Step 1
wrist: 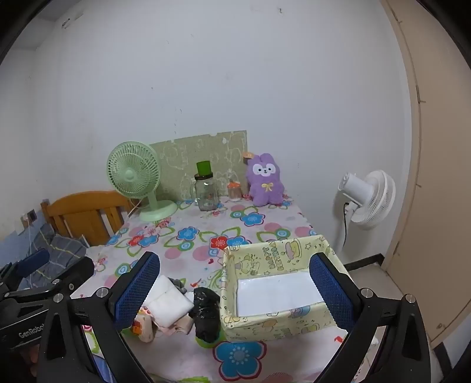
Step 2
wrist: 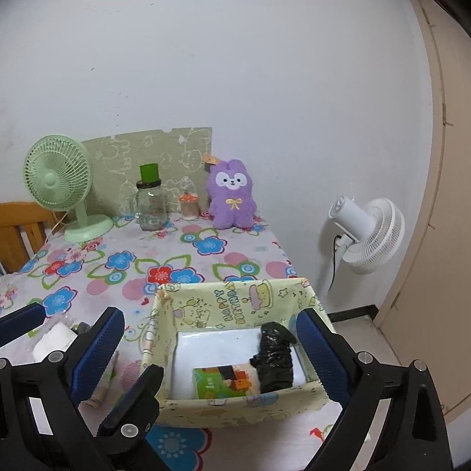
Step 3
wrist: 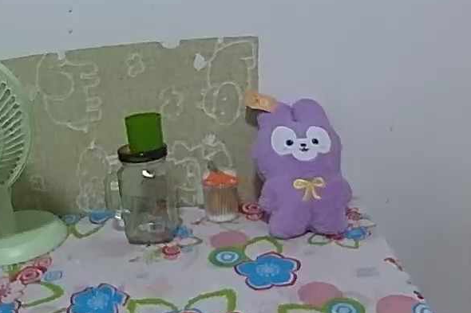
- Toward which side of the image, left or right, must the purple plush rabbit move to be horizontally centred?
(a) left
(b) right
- (a)
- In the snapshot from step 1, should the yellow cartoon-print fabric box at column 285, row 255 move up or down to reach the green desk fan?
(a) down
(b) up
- (b)
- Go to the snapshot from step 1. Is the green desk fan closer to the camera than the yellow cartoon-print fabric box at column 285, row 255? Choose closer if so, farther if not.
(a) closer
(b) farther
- (b)
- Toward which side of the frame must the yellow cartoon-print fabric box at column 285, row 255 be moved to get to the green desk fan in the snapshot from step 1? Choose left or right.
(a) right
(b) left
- (b)
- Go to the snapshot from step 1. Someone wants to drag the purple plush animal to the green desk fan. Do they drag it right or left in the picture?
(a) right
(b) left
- (b)
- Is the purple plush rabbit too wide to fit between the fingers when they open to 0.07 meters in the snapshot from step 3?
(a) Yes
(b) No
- (a)
